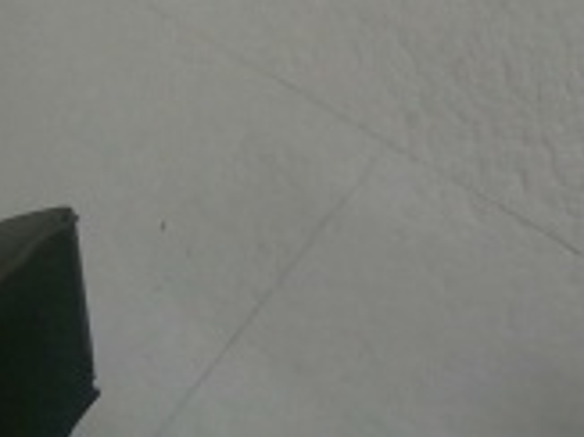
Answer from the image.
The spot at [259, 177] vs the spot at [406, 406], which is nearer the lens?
the spot at [406, 406]
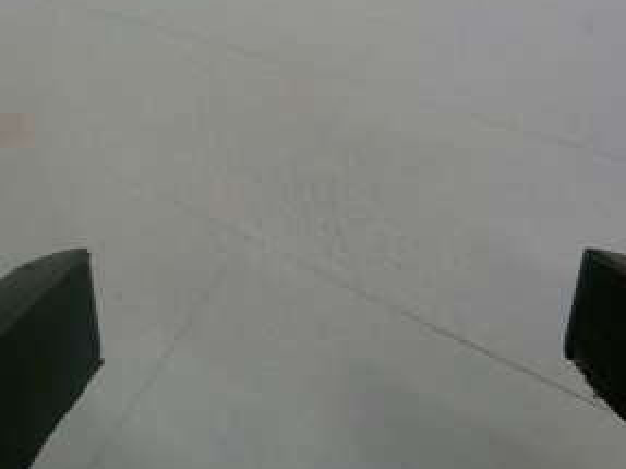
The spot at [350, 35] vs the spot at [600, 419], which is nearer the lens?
the spot at [600, 419]
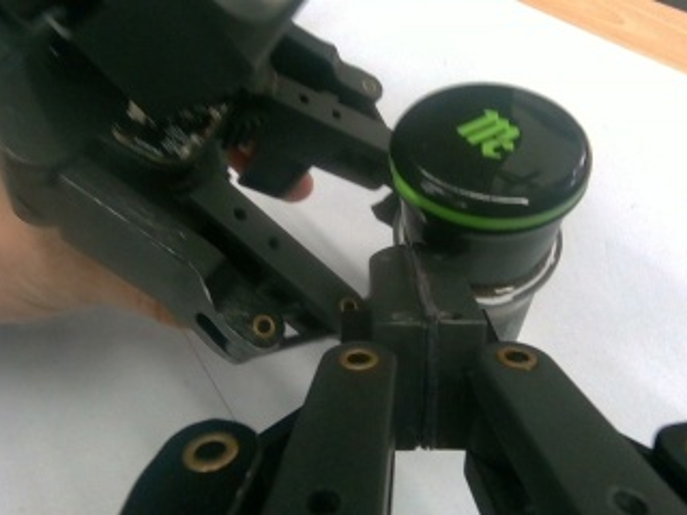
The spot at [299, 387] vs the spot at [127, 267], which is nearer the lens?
the spot at [127, 267]
